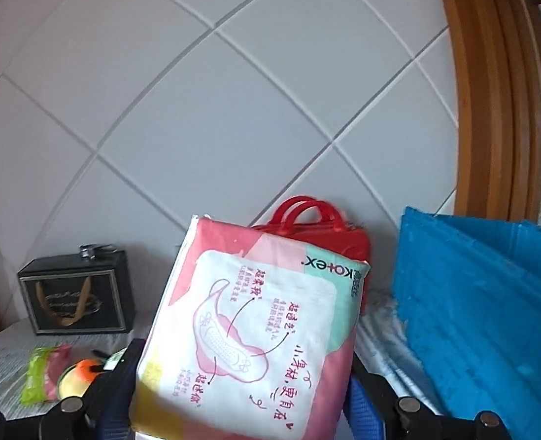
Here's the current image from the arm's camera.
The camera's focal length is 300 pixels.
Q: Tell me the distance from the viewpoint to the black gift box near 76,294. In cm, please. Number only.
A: 56.8
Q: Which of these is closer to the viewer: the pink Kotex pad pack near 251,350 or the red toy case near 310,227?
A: pink Kotex pad pack
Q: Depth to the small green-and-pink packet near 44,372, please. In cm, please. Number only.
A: 39.0
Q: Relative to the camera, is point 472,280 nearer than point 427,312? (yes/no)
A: Yes.
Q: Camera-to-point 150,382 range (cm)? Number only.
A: 7.4
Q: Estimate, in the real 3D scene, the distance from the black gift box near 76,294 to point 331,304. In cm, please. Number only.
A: 67.4
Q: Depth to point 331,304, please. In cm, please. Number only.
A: 9.1
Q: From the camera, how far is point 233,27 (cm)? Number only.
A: 64.4
